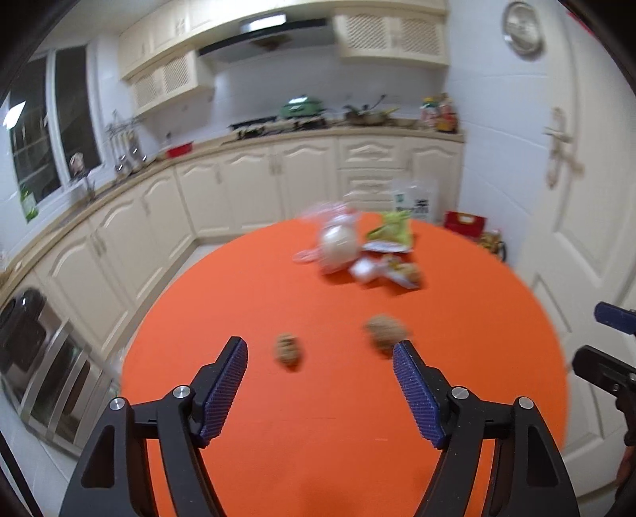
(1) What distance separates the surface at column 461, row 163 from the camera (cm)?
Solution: 131.2 centimeters, roughly.
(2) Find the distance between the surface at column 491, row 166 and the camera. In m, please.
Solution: It's roughly 1.024 meters from the lens.
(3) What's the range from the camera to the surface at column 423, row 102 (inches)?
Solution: Maybe 57.0 inches.
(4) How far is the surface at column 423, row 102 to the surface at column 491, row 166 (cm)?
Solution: About 85.8 centimeters, straight-line.
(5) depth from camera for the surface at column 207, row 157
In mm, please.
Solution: It's about 1510 millimeters away.
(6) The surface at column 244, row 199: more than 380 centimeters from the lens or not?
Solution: nope
